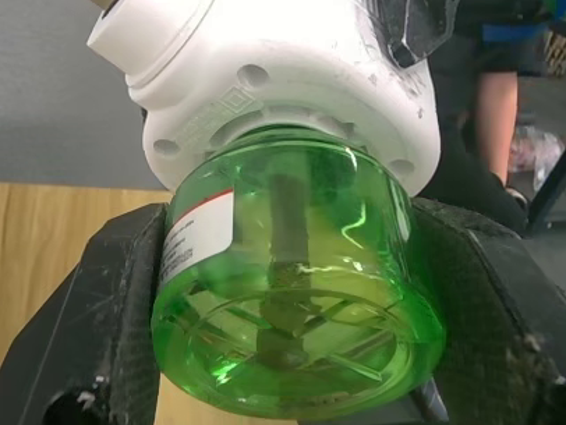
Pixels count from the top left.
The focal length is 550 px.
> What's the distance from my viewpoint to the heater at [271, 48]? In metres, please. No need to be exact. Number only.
0.09
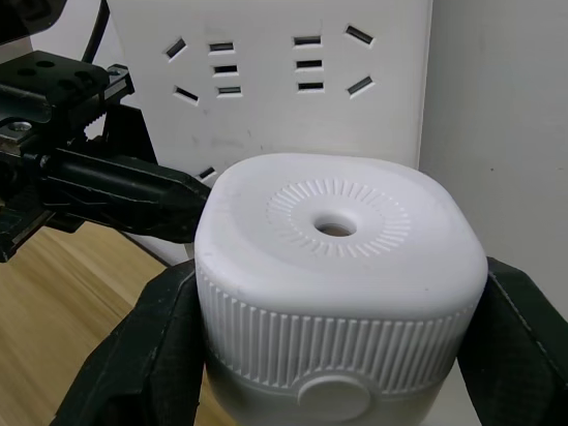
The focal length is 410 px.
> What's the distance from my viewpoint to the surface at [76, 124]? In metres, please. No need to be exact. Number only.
0.14
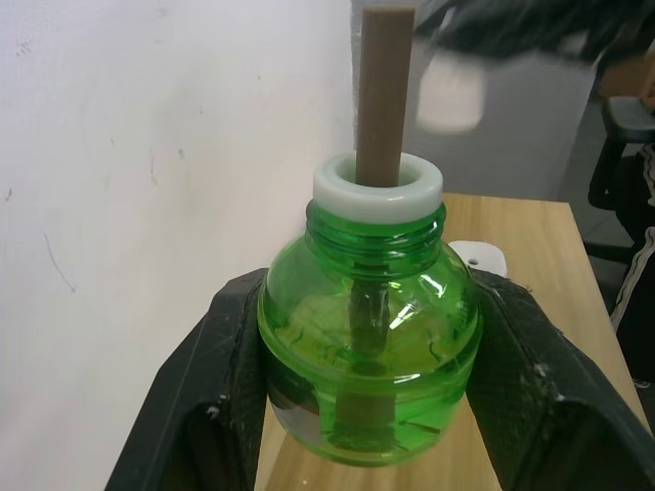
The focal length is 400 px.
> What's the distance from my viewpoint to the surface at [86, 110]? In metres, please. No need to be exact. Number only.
0.18
